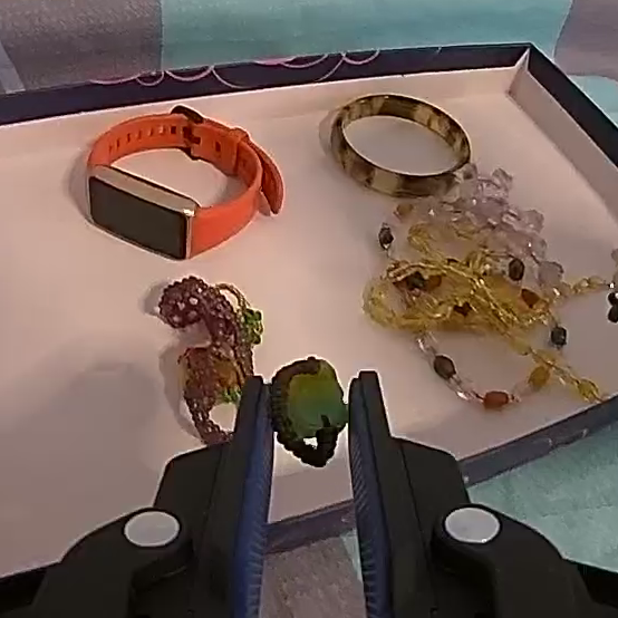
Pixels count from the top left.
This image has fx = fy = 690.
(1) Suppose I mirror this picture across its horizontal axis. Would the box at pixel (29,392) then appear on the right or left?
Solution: left
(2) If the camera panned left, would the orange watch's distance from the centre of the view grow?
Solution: no
